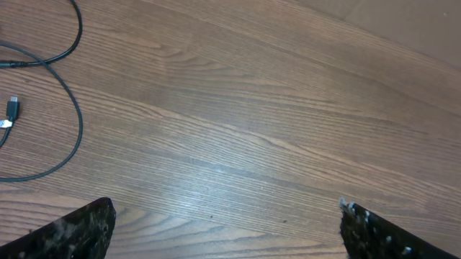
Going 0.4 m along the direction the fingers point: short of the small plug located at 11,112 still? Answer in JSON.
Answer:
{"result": false}
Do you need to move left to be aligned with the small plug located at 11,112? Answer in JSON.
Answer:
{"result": true}
